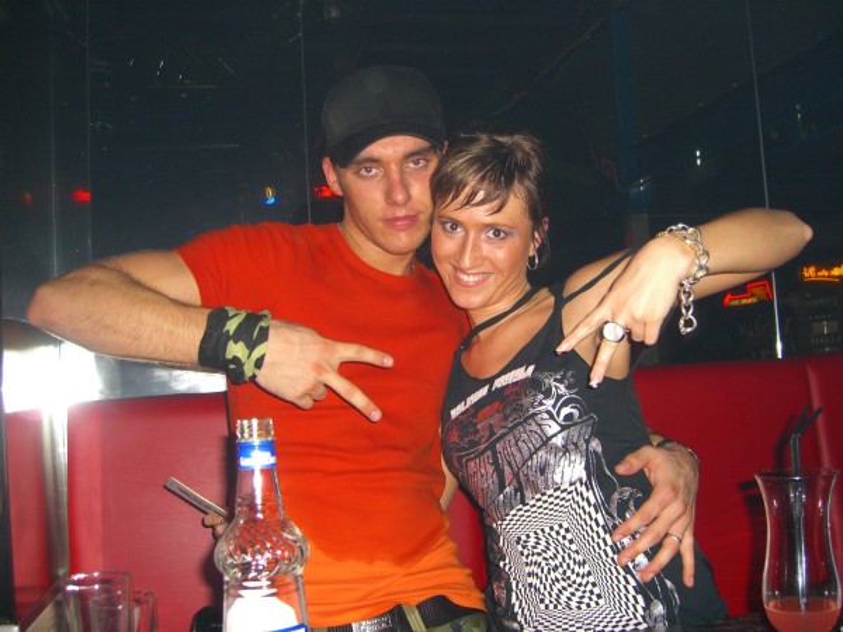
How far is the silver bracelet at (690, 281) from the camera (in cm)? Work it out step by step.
Endpoints: (671, 225), (693, 332)
Physical size ≈ 12.6 cm
Size in pixels = √((693 - 671)² + (332 - 225)²) = 109 px
Focal length ≈ 920 px
Distance = focal length · physical size / size in pixels = 920 · 12.6 / 109 = 106.3 cm
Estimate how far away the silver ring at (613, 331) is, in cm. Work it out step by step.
Endpoints: (601, 332), (626, 332)
Physical size ≈ 2.8 cm
Size in pixels = 626 - 601 = 25 px
Distance = focal length · physical size / size in pixels = 920 · 2.8 / 25 = 103.0 cm
